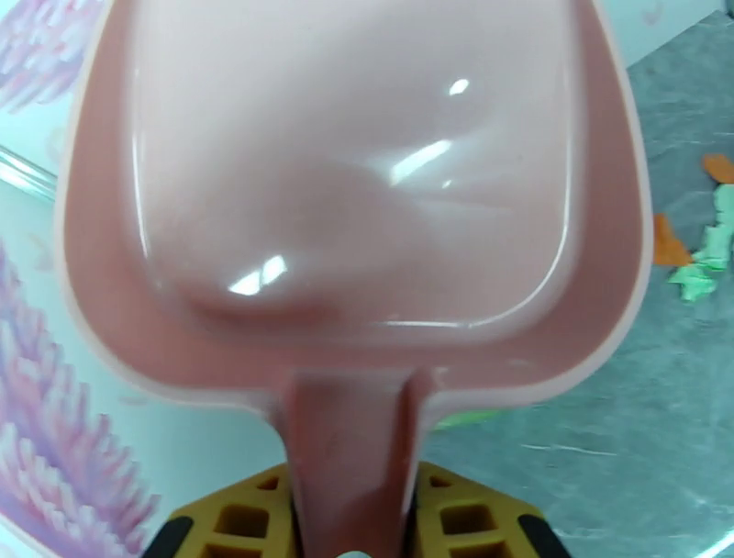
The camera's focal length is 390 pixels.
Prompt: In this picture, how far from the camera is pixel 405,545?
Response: 0.067 meters

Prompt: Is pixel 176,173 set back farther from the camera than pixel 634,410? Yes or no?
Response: no

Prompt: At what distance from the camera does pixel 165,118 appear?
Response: 0.085 meters

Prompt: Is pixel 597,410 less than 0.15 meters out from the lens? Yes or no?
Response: no

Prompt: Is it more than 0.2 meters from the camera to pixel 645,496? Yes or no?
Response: yes

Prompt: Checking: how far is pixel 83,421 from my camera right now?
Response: 0.349 meters

